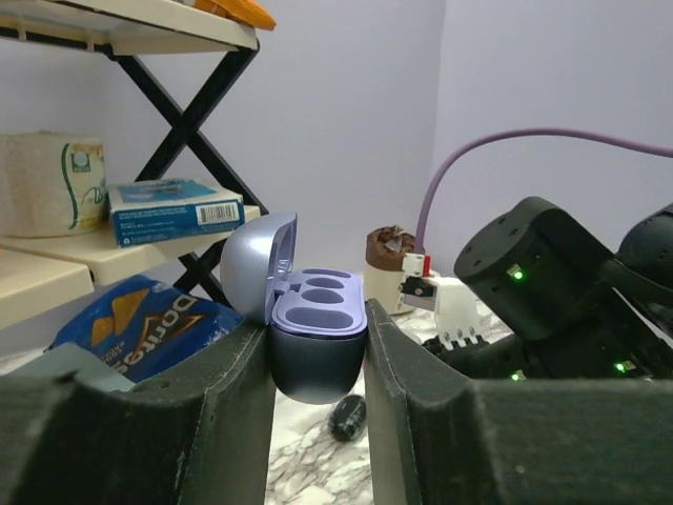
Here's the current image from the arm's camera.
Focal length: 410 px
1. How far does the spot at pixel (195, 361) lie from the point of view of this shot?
8.9 cm
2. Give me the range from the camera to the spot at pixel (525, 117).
78.0 cm
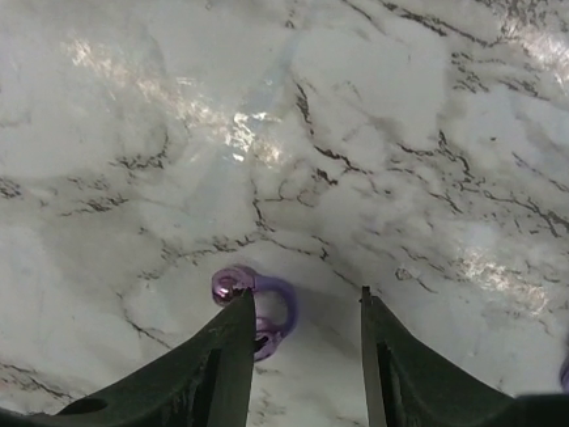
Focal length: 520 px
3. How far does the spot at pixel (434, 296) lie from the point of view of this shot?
15.1 cm
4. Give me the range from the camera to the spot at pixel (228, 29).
13.8 cm
